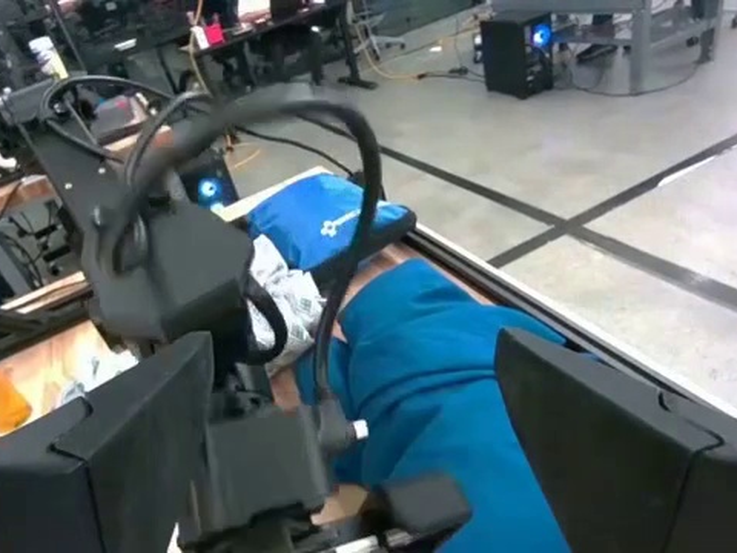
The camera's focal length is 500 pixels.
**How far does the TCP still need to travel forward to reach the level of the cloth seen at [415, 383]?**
Approximately 0.214 m.

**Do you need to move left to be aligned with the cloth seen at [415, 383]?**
No.

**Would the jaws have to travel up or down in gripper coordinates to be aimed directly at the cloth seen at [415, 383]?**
Down.

